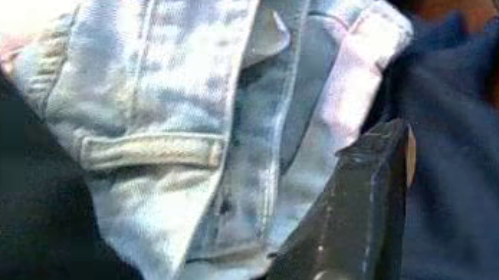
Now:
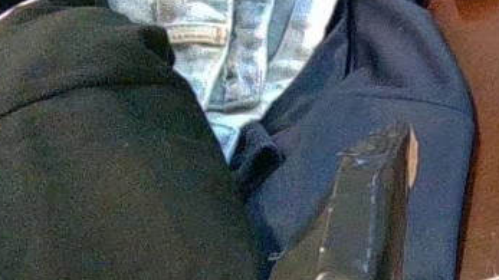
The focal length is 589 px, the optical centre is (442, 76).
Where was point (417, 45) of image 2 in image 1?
[491, 177]
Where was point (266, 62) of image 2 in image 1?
[277, 183]
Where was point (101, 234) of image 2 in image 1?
out of view
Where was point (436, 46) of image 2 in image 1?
out of view
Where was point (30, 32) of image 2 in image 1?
out of view
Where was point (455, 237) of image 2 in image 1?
out of view
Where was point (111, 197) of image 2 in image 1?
out of view
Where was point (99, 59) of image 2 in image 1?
out of view
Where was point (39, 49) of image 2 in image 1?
out of view
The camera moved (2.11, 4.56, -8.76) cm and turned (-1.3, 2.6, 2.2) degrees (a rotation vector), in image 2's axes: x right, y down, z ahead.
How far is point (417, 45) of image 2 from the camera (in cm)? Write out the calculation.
In image 1: (491, 177)
Lens distortion: small
Corrected for the turn = (491, 177) rotated by (1.3, -2.6, -2.2) degrees = (468, 162)
Disparity in y = 162 - 45 = 117 px
Pixels from centre = 162 - 76 = 86 px
Depth = (focal length × move down - pixels from centre × move ahead) / disparity = (589 × 4.56 - 86 × (-8.76)) / 117 = (2685.84 - (-753.36)) / 117 = 3439.2 / 117 = 29.4 cm
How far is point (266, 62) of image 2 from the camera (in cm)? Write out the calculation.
In image 1: (277, 183)
Lens distortion: small
Corrected for the turn = (277, 183) rotated by (1.3, -2.6, -2.2) degrees = (253, 177)
Disparity in y = 177 - 62 = 115 px
Pixels from centre = 177 - 76 = 101 px
Depth = (focal length × move down - pixels from centre × move ahead) / disparity = (589 × 4.56 - 101 × (-8.76)) / 115 = (2685.84 - (-884.76)) / 115 = 3570.6 / 115 = 31.0 cm
